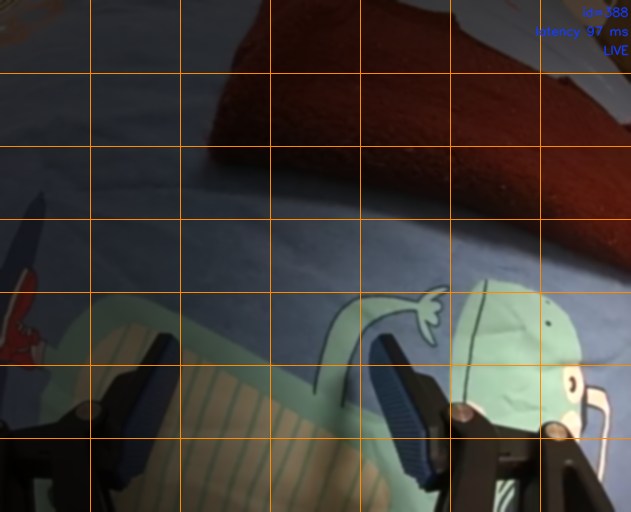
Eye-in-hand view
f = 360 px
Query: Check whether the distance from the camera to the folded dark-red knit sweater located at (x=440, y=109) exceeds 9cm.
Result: Yes
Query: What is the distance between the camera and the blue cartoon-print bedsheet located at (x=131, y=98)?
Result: 19.3cm
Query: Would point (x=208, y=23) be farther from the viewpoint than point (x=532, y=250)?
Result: Yes
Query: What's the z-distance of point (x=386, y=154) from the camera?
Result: 15.3cm
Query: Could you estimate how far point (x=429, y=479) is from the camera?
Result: 6.7cm
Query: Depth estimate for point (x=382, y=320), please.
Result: 15.0cm
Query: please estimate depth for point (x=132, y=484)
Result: 10.2cm
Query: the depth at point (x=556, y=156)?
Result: 18.4cm
